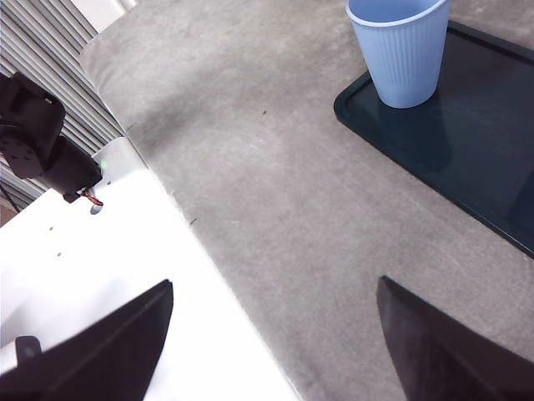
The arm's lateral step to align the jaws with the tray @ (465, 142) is 16.7 cm to the right.
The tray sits 33.0 cm from the camera.
